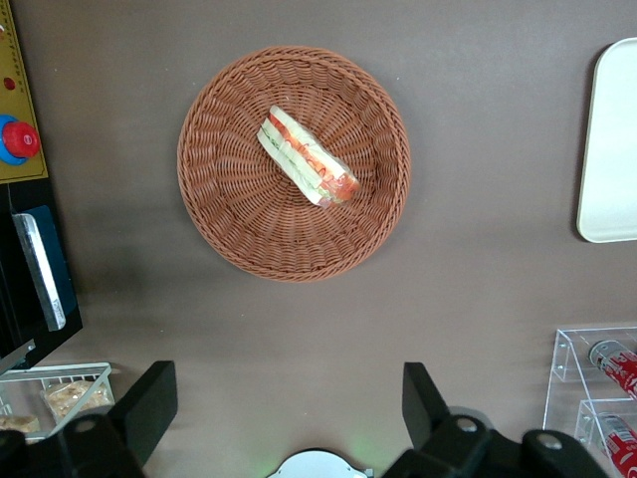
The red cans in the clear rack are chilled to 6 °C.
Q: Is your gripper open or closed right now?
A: My gripper is open.
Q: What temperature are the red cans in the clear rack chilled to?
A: 6 °C
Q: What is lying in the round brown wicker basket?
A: A sandwich is lying in the wicker basket.
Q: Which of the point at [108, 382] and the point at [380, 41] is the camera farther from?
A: The point at [108, 382]
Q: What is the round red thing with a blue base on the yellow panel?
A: A push button
